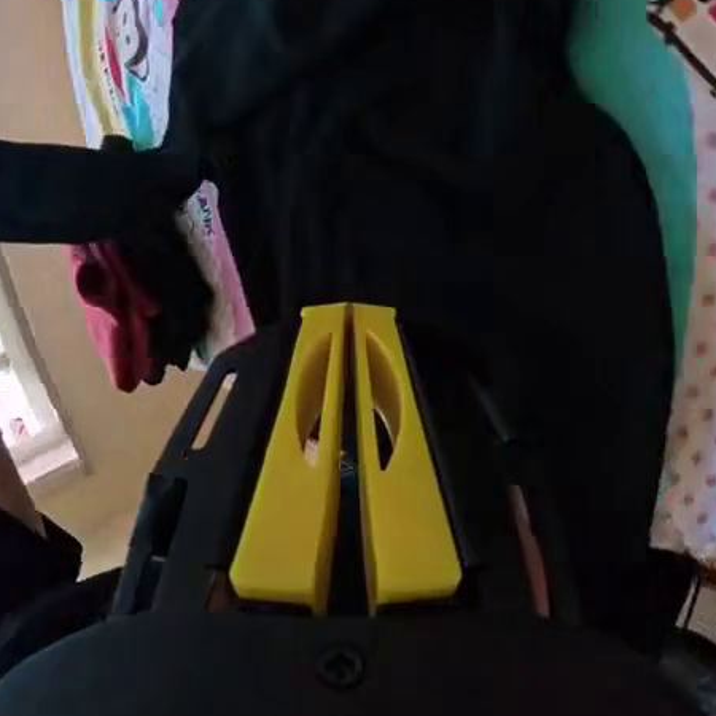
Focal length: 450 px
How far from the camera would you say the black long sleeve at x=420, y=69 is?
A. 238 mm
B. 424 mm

A. 238 mm

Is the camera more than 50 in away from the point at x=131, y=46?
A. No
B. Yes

A. No

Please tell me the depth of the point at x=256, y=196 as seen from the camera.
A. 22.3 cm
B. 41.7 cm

B. 41.7 cm

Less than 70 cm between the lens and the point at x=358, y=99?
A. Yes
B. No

A. Yes

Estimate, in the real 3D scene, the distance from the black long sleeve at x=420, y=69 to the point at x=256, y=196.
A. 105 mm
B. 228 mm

B. 228 mm

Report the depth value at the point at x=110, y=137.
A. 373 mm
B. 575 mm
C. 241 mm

B. 575 mm

